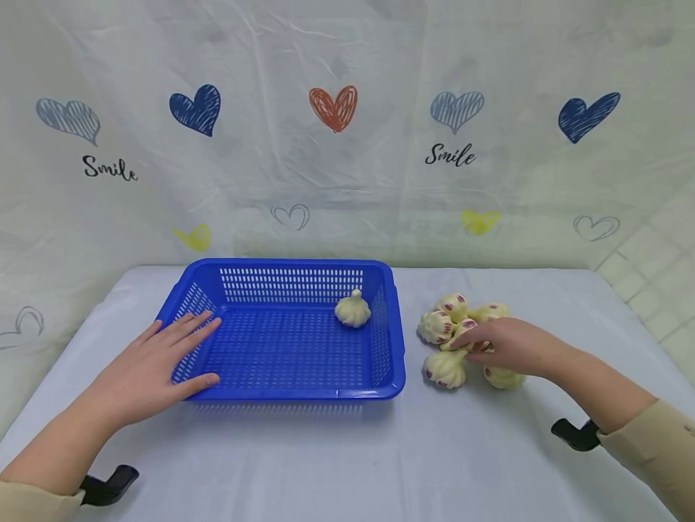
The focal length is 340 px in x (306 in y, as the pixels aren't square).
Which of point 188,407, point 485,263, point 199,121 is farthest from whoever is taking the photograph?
point 485,263

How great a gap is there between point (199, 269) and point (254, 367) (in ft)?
0.67

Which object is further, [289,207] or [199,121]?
[289,207]

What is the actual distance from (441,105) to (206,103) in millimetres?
370

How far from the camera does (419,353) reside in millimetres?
565

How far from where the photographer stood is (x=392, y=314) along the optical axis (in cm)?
50.2

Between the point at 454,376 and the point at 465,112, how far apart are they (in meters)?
0.46

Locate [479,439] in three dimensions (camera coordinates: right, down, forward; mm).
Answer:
(182, 273, 463)

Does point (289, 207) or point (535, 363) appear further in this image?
point (289, 207)

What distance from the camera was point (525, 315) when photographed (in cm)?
61.9

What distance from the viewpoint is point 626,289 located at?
0.65 meters

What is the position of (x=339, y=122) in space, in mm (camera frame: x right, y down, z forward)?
(-13, -254, 563)

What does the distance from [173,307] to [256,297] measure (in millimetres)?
149

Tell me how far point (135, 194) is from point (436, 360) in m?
0.57

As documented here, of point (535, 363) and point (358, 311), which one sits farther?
point (358, 311)

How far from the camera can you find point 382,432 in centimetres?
47.3

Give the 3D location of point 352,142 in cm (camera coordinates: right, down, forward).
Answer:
(0.9, -22.8, 59.1)

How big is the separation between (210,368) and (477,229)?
579 millimetres

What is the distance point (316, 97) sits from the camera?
1.758 feet

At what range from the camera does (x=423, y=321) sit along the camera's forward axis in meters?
0.58

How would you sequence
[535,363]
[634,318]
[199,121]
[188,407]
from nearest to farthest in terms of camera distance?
[535,363] < [188,407] < [199,121] < [634,318]

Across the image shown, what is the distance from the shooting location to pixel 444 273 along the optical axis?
2.330 ft

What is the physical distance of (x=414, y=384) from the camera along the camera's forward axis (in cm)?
52.3
